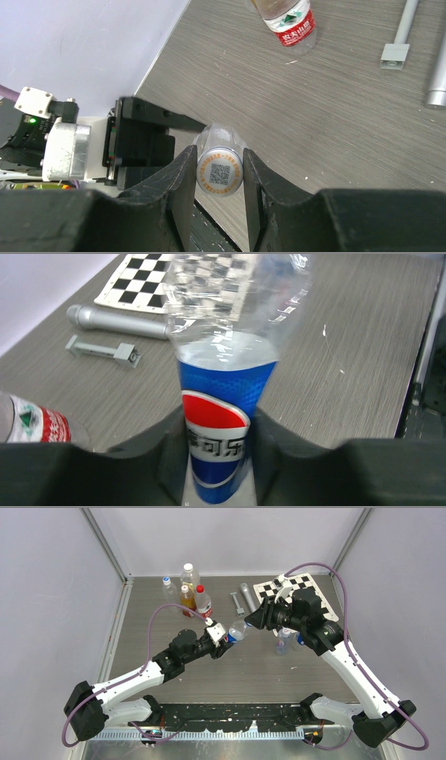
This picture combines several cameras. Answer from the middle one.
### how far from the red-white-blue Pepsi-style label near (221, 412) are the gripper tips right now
54 millimetres.

